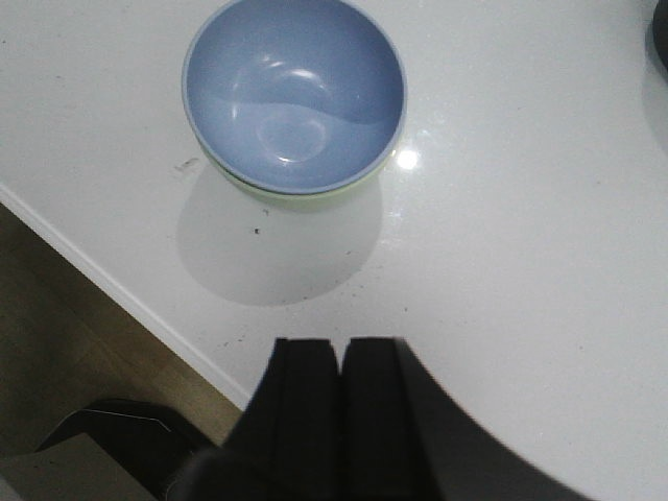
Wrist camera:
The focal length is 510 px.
How far is the point at 451,361 from the blue bowl seen at 294,94? Measure in centimetres. 21.0cm.
Would you say the point at 478,397 is behind the blue bowl seen at 294,94, depth-wise, from the camera's view? No.
Estimate the camera's range to the point at 427,481. Measure in centimetres. 7.5cm.
20cm: is the green bowl seen at 304,190 farther than that from the camera? Yes.
Camera distance of the point at 212,254? Measure in centimetres. 34.6cm.
Depth to the point at 450,213, please. Measure in centimetres. 35.9cm.
Please report the distance between the lens and the point at 283,251. Measure in centimetres. 34.8cm.
